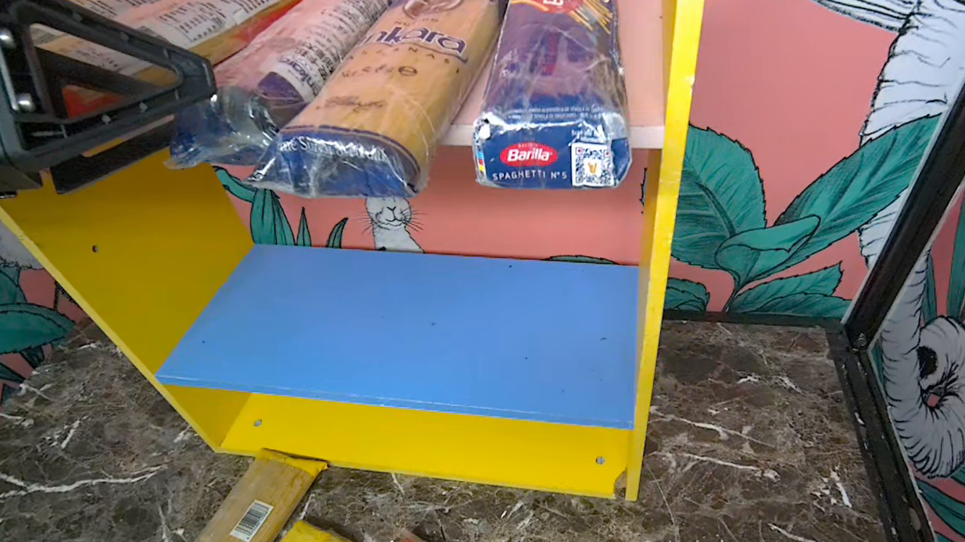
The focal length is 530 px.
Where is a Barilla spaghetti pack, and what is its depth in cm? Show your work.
Location: (555, 51)
Edge pixels: (492, 62), (621, 62)
Size in pixels = 621 − 492 = 129 px
Real size ≈ 6.3 cm
Distance = focal length × real size ÷ size in pixels = 530 × 6.3 ÷ 129 = 25.9 cm
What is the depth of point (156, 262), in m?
0.530
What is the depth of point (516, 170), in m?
0.243
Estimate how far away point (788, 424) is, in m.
0.627
